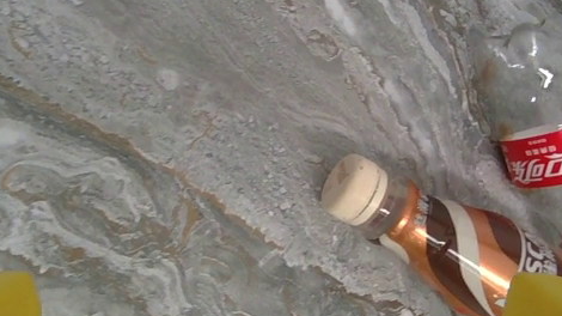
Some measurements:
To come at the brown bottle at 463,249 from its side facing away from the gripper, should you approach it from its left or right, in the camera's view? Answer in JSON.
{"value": "right"}
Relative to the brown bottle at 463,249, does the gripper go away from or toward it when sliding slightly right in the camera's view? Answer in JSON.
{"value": "toward"}
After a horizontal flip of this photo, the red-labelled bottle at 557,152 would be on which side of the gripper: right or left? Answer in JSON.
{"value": "left"}
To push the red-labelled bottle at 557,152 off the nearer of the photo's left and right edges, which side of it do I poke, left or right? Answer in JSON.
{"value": "left"}
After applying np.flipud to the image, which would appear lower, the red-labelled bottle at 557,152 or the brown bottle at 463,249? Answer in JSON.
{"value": "the red-labelled bottle"}
